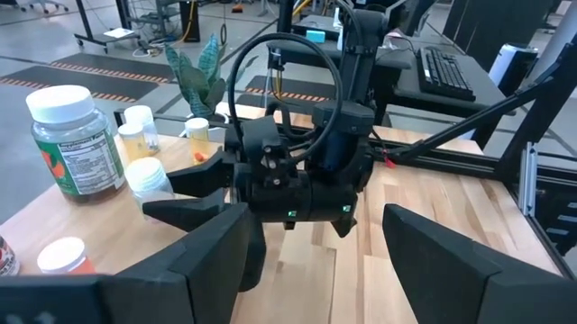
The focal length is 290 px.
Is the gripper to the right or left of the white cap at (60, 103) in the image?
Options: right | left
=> right
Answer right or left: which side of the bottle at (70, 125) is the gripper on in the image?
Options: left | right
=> right
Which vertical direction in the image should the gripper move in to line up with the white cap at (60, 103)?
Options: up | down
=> up
